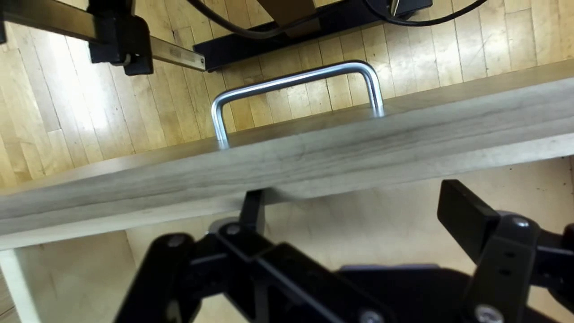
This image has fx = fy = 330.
The spot at pixel <488, 246> is at a depth of 9.7 cm.
The spot at pixel <263, 53> and the spot at pixel <88, 75> sit about 56.6 cm from each other.
Going straight from the spot at pixel <227, 65> to the spot at pixel <321, 211> covers 75.8 cm.
From the lens, the spot at pixel <227, 65> is about 92.0 cm away.
As far as I can tell, the spot at pixel <438, 67> is 84.5 cm from the camera.
